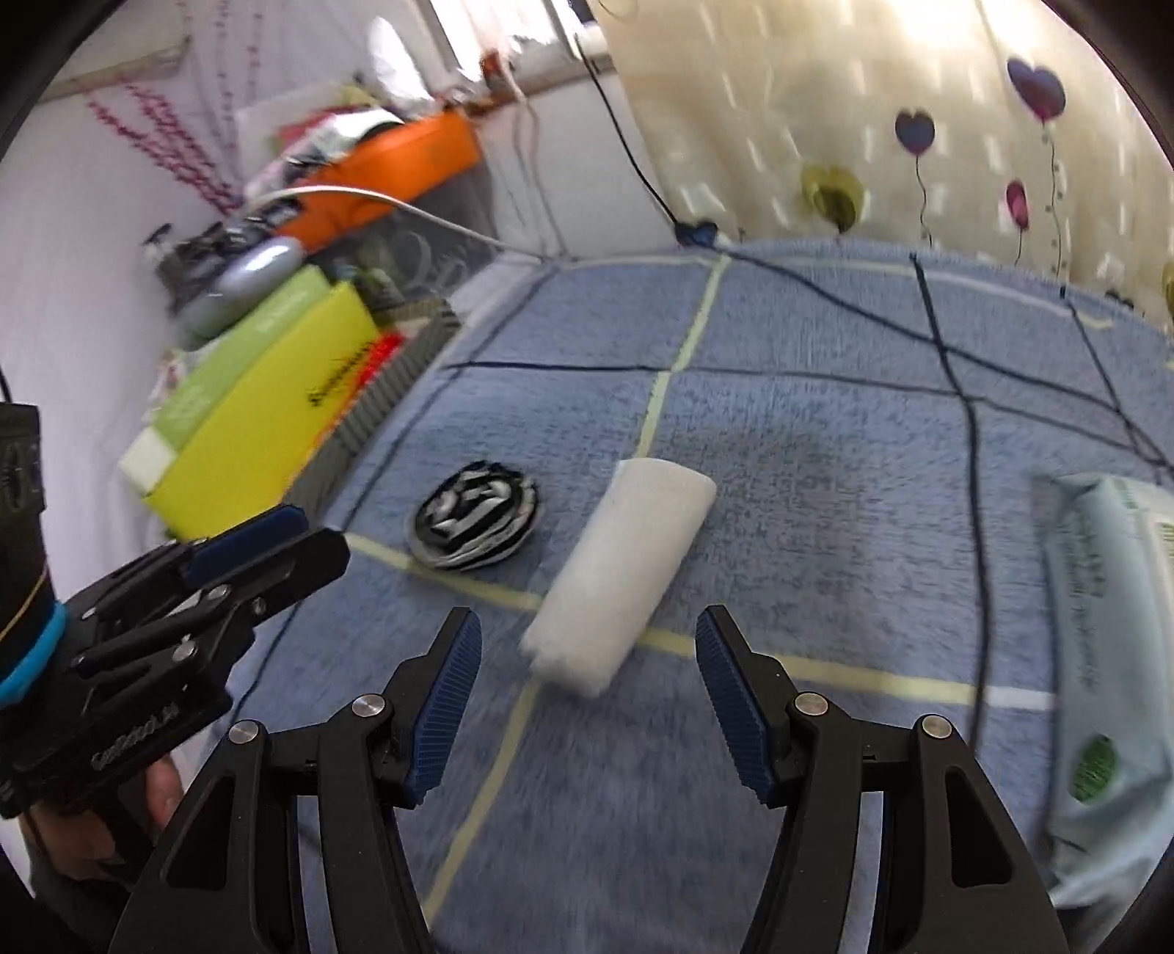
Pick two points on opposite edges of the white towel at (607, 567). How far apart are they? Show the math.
True size ≈ 3.9 cm
Opposite edges: (574, 549), (661, 597)
Apparent size = √((661 - 574)² + (597 - 549)²) = 99 px
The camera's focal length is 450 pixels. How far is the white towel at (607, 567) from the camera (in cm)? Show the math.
Distance = focal length · true size / apparent size = 450 · 3.9 / 99 = 17.7 cm
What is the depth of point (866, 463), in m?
0.179
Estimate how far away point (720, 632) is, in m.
0.100
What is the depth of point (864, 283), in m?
0.264
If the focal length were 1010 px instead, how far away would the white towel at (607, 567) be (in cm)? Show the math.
Distance = focal length · true size / apparent size = 1010 · 3.9 / 99 = 39.8 cm
